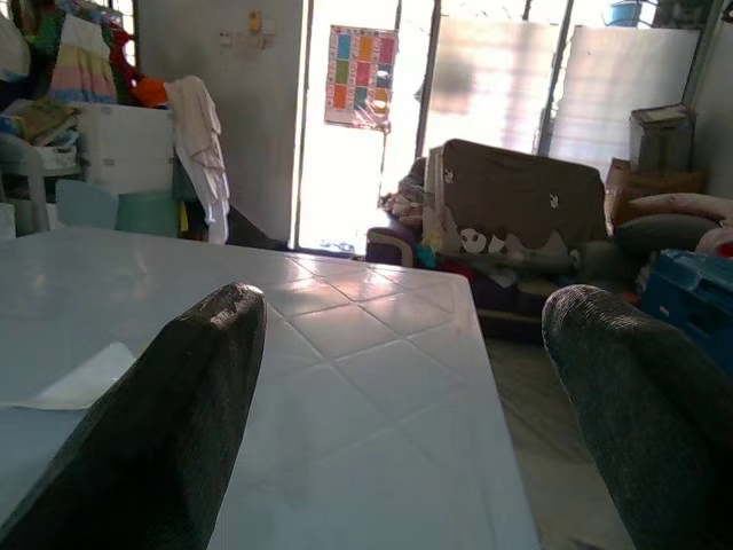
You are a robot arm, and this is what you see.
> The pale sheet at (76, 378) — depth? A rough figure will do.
357 millimeters
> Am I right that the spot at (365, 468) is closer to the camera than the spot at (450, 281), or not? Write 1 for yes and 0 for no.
1
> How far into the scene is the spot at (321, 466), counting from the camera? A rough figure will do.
314 millimeters
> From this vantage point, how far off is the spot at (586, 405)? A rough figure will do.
85 millimeters
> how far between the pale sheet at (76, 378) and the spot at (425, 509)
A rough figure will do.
276 millimeters
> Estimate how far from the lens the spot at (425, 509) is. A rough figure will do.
287 millimeters
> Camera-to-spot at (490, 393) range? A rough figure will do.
433 millimeters
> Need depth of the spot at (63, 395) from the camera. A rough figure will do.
345 millimeters
